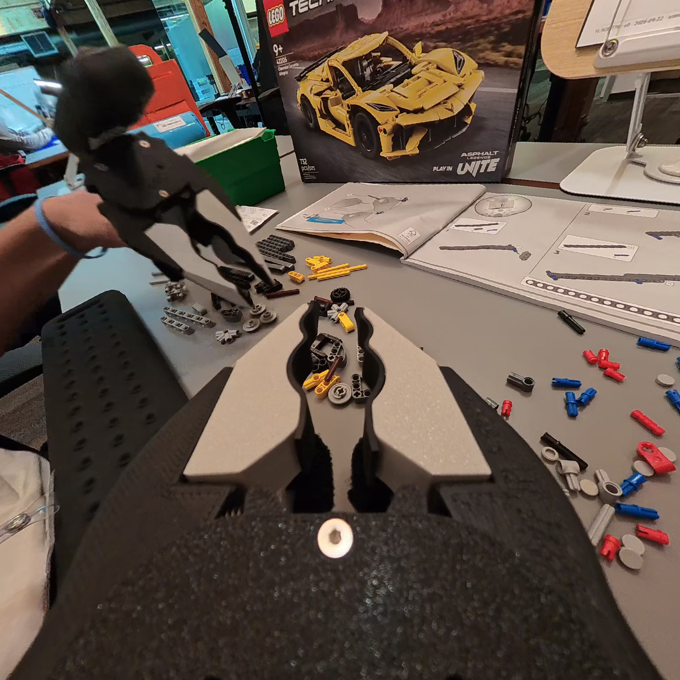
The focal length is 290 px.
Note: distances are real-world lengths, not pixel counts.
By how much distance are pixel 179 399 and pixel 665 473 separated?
0.319 metres

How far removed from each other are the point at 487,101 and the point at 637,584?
486mm

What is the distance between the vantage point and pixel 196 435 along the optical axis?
7.2 cm

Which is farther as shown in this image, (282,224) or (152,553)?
(282,224)

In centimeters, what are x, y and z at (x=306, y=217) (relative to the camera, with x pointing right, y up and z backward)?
(-5.5, 20.6, -47.9)

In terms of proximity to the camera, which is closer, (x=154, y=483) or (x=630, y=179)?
(x=154, y=483)

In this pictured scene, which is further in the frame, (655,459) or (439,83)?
(439,83)

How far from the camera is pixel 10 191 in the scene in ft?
6.700

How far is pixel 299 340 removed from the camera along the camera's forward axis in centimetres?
10.7

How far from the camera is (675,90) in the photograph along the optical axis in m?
2.389

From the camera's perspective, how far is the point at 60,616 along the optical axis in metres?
0.045

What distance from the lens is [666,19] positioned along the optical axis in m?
0.244

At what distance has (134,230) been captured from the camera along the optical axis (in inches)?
9.13

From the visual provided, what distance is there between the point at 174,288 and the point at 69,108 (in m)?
0.229

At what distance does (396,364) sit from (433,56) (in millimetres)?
474

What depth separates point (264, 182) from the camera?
1.849ft

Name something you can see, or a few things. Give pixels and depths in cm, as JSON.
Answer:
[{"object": "green bin", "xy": [241, 164], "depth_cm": 51.8}, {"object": "open instruction booklet", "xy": [518, 250], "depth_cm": 30.0}]

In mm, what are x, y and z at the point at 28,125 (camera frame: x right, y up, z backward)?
(-2620, 1812, -2430)
